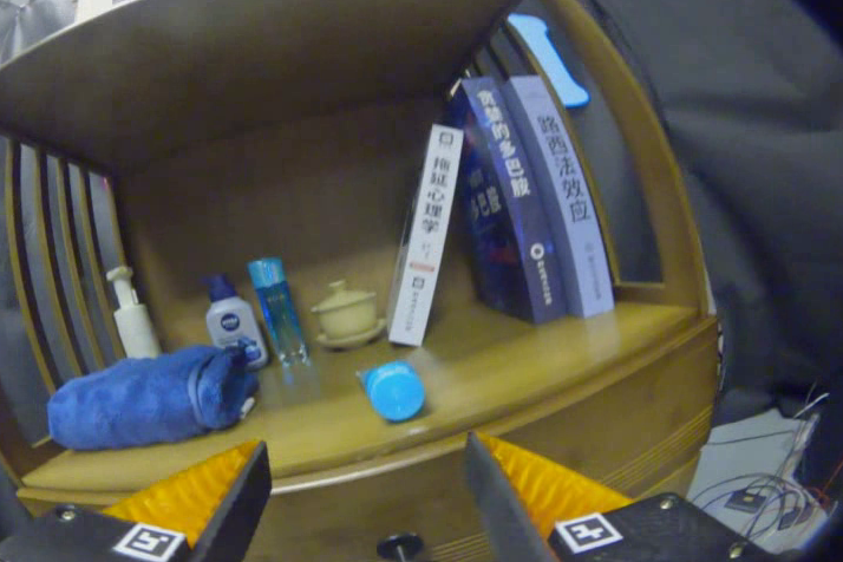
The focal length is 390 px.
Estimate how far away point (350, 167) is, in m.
0.519
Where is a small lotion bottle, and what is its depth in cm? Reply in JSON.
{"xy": [234, 321], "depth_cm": 44.7}
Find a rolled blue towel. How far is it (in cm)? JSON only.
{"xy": [148, 398], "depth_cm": 23.3}
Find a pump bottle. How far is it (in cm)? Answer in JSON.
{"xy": [132, 314], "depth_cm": 40.8}
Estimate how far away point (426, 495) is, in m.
0.176
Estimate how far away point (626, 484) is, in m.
0.200
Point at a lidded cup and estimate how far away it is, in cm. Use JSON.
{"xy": [346, 313], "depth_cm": 42.4}
